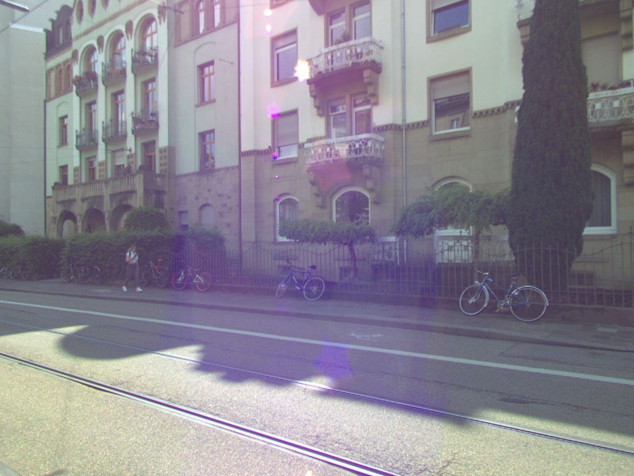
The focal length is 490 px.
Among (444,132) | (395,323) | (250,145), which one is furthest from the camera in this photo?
(250,145)

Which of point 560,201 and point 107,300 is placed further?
point 107,300

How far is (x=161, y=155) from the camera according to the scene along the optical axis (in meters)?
25.7

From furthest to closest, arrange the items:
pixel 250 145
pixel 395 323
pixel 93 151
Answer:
pixel 93 151 > pixel 250 145 > pixel 395 323

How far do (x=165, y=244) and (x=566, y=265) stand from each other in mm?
13980

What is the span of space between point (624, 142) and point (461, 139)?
4877 millimetres

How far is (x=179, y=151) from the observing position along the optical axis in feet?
84.0

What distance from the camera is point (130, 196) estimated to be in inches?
974

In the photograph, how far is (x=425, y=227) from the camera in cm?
1225

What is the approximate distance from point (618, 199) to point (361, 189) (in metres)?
8.29

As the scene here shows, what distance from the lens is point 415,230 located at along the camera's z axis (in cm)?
1252

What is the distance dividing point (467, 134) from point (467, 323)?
9285 millimetres

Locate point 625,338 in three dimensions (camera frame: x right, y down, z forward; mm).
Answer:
(5012, 1598, 8422)

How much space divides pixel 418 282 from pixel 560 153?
5.27 metres

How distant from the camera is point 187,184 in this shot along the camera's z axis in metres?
25.2

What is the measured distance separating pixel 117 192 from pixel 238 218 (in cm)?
756

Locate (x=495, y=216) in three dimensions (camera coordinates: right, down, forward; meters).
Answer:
(4.11, -0.49, 11.65)

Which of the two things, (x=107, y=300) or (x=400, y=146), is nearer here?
(x=107, y=300)

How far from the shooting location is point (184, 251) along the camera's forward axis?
1971 centimetres

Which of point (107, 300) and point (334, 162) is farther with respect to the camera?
point (334, 162)

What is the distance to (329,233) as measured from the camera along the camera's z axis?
48.4ft

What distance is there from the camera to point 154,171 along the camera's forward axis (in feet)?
85.6

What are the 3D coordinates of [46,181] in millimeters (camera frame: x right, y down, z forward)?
(-19853, -4007, 34064)
